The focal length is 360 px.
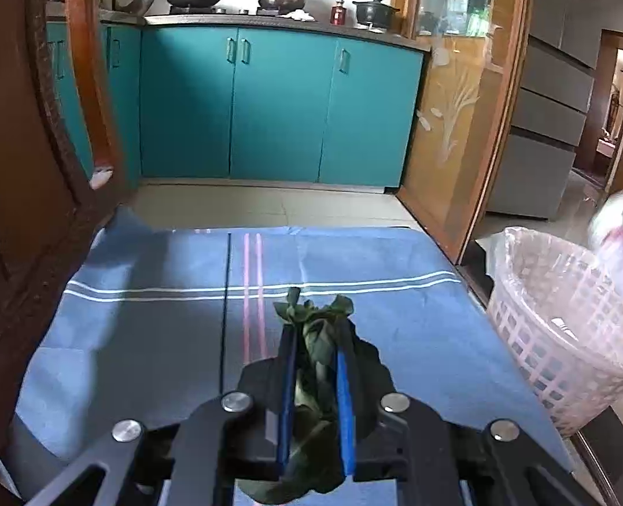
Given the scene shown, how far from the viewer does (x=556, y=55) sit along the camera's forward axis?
129.0 cm

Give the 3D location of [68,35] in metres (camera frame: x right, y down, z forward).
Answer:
(-0.260, -0.230, 0.259)

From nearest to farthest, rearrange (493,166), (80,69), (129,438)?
1. (129,438)
2. (80,69)
3. (493,166)

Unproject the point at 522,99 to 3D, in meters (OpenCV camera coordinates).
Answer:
(1.030, -0.745, 1.396)

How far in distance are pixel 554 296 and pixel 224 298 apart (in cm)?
48.5

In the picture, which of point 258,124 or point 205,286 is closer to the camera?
point 205,286

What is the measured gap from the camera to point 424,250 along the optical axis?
17.30 inches

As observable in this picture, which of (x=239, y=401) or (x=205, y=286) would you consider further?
(x=205, y=286)

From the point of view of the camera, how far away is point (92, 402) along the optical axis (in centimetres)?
21.7

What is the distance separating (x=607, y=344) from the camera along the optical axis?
38.4cm

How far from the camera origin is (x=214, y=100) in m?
1.39

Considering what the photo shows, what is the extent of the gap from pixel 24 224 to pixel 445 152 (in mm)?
1446

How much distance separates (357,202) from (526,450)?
5.358ft

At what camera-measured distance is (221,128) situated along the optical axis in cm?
146.4

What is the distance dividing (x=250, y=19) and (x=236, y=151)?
0.60 meters

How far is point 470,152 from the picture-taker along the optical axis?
3.870 feet

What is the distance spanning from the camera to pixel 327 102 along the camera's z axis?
4.842 feet

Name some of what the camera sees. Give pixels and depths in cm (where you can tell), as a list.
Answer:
- blue striped cloth (143, 313): 30.9 cm
- grey fridge (553, 66): 130.8 cm
- pink lattice trash basket (549, 331): 26.8 cm
- glass-panelled wooden door (467, 77)
